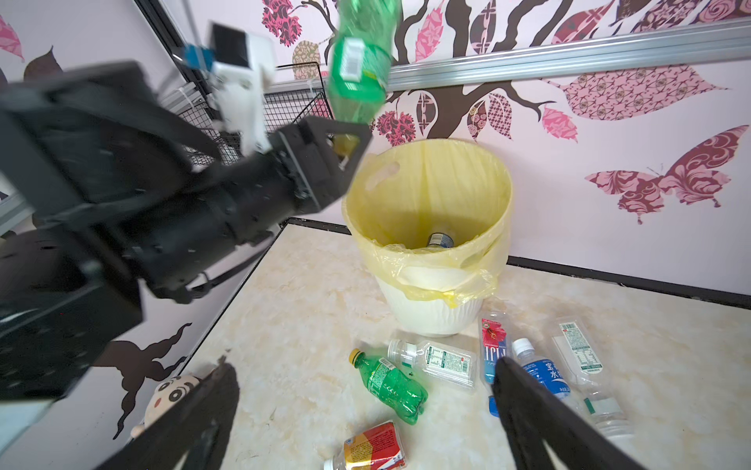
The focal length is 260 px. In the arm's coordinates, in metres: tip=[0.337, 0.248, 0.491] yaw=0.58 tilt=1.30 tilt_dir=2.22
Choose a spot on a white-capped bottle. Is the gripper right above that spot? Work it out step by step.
White-capped bottle: at (447, 363)
Spot straight below the gripper: below the image
Gap right in the image ≈ 0.052 m
Gap up in the image ≈ 0.150 m
Image right, in the arm's axes = (cos(yaw), sin(yaw)) = (cos(0.58), sin(0.58)) = (0.836, 0.548)
Image up, in the arm's axes = (-sin(yaw), cos(yaw)) = (-0.548, 0.836)
Move = gap right × image right + gap up × image up = 0.052 × (0.836, 0.548) + 0.150 × (-0.548, 0.836) = (-0.039, 0.154) m
Goal = tip + move = (0.337, 0.248) + (-0.039, 0.154) = (0.298, 0.402) m
Distance to move = √((-0.039)² + 0.154²) = 0.159 m
Lined up (within 0.02 m)? 0.159 ≥ 0.02, so no
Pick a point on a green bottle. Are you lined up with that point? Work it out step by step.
Green bottle: at (397, 390)
Spot straight below the gripper: below the image
Gap right in the image ≈ -0.041 m
Gap up in the image ≈ 0.119 m
Image right, in the arm's axes = (cos(yaw), sin(yaw)) = (cos(0.58), sin(0.58)) = (0.836, 0.548)
Image up, in the arm's axes = (-sin(yaw), cos(yaw)) = (-0.548, 0.836)
Move = gap right × image right + gap up × image up = -0.041 × (0.836, 0.548) + 0.119 × (-0.548, 0.836) = (-0.099, 0.077) m
Goal = tip + move = (0.337, 0.248) + (-0.099, 0.077) = (0.238, 0.325) m
Distance to move = √((-0.099)² + 0.077²) = 0.125 m
Lined up (within 0.02 m)? 0.125 ≥ 0.02, so no
